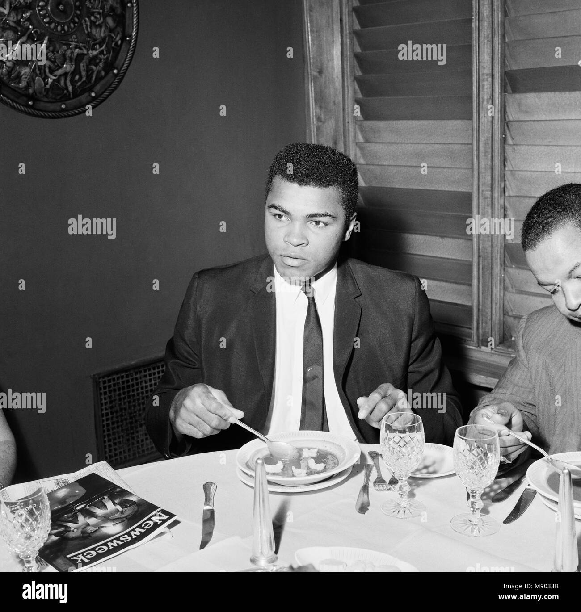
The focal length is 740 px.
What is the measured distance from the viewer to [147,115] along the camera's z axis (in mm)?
3314

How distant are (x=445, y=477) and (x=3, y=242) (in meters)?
2.05

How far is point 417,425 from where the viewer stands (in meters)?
1.55

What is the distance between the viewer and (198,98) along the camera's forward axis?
349cm

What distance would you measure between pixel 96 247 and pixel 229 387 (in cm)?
121

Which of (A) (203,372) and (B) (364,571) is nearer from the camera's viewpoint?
(B) (364,571)

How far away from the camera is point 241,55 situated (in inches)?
142

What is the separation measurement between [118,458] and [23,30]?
189 centimetres

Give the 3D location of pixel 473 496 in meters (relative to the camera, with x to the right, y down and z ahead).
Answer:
(0.37, 0.38, 1.48)

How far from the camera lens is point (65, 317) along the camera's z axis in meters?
3.18

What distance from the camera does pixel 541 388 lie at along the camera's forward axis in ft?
6.93

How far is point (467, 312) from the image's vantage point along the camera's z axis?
320 centimetres

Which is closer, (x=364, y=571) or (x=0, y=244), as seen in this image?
(x=364, y=571)

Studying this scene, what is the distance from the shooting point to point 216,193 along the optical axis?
364 centimetres

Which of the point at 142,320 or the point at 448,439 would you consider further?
the point at 142,320

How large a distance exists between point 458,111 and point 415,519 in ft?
6.64

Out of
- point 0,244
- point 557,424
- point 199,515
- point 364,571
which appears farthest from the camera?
point 0,244

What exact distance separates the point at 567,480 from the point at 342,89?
100 inches

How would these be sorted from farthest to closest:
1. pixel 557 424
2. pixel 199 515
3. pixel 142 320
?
pixel 142 320, pixel 557 424, pixel 199 515

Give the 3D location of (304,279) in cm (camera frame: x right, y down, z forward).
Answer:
(4, -8, 234)

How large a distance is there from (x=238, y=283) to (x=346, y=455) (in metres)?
0.86

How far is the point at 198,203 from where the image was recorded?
358 centimetres

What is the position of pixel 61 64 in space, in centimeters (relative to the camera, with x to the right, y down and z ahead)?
(-92, -97, 298)
